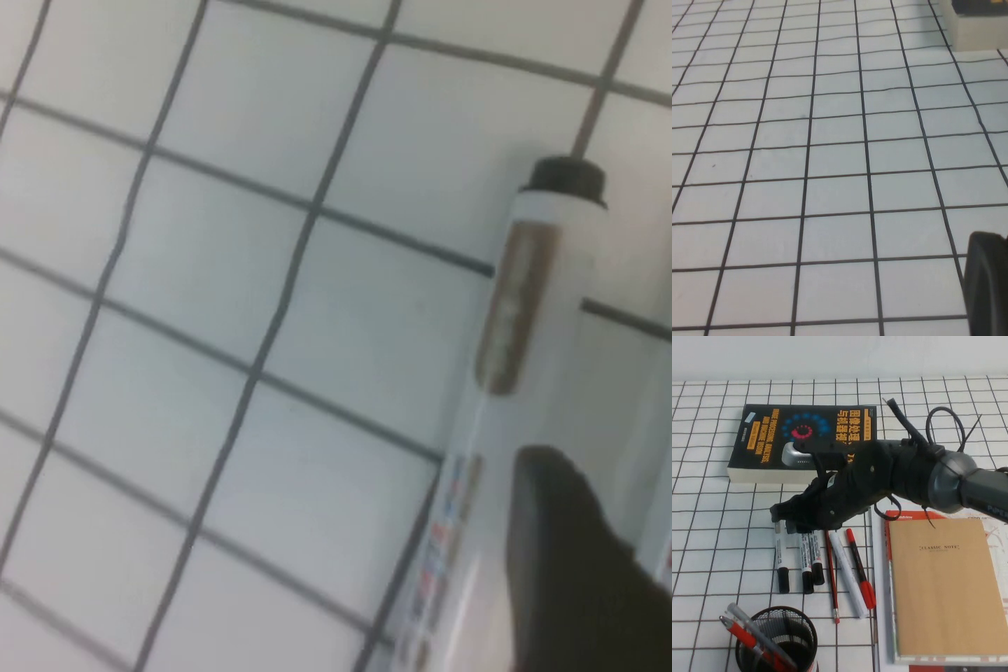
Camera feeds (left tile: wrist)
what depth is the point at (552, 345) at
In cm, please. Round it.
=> Roughly 16 centimeters
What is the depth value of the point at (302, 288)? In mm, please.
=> Roughly 188 millimeters
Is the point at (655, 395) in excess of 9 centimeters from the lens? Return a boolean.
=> True
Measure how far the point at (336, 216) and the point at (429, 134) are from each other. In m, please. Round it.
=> Roughly 0.03 meters
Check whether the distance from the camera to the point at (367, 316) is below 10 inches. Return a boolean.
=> True
